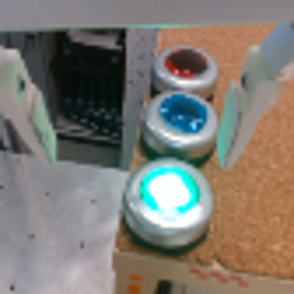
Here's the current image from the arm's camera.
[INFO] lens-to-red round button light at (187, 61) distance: 14.9 inches
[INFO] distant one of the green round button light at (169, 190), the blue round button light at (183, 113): the blue round button light
